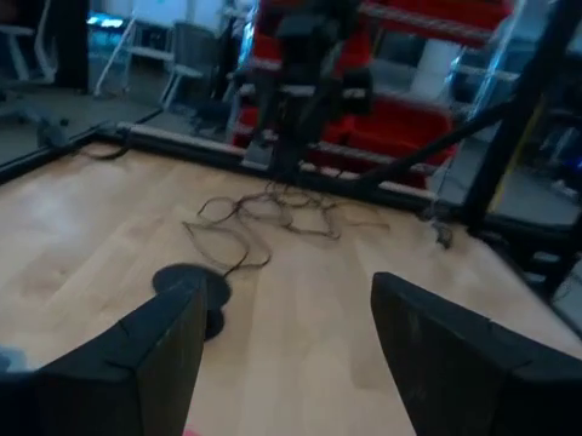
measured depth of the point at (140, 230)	442 millimeters
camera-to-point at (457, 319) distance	79 millimeters
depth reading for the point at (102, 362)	57 millimeters
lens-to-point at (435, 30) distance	1489 millimeters
